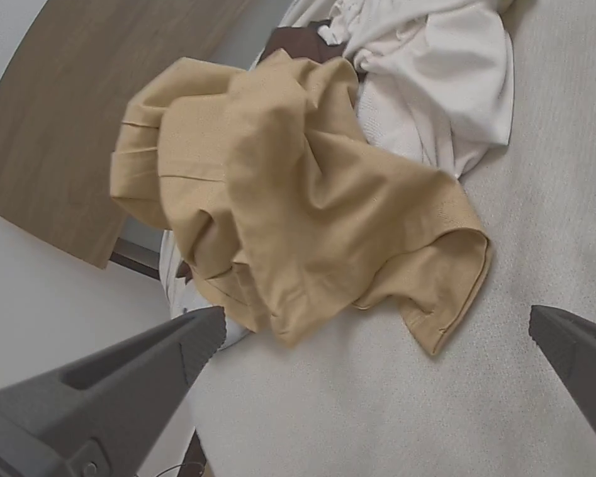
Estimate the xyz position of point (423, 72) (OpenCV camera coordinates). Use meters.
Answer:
(0.073, -0.097, 0.166)

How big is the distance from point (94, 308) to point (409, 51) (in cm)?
89.6

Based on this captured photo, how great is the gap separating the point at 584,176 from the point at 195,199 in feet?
0.722

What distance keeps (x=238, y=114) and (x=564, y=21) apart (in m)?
0.201

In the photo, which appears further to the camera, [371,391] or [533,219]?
[371,391]

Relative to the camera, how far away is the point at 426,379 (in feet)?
0.531

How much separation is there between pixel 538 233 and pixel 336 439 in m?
0.170

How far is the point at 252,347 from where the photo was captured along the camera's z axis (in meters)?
0.312

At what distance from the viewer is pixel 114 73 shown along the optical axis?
61.3 centimetres

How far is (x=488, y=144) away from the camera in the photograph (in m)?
0.156

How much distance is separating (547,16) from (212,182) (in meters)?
0.247

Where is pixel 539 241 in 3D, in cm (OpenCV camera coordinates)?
(11.0, 0.7, 12.8)

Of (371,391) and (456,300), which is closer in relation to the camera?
(456,300)

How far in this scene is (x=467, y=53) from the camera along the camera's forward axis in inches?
5.85

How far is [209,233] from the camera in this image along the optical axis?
0.217 m

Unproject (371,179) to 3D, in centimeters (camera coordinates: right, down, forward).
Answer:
(3.9, -3.1, 16.9)

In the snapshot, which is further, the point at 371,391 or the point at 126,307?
the point at 126,307

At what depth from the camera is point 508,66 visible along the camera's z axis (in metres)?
0.150

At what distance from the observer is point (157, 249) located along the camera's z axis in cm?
84.8

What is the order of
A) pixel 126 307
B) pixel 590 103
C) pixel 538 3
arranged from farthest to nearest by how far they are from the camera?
1. pixel 126 307
2. pixel 538 3
3. pixel 590 103

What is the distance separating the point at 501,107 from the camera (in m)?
0.148

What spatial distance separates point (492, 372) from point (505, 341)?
1.6cm

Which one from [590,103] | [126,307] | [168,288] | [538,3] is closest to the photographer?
[590,103]
